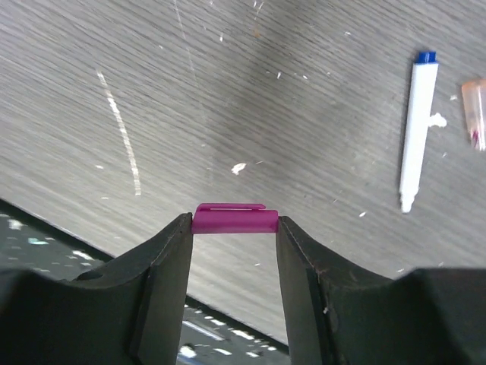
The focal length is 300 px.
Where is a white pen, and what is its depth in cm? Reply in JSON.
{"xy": [424, 74], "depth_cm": 13.6}
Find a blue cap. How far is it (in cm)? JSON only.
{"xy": [426, 57], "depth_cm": 13.4}
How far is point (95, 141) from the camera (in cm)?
18.8
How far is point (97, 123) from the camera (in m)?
0.183
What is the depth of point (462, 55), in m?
0.137
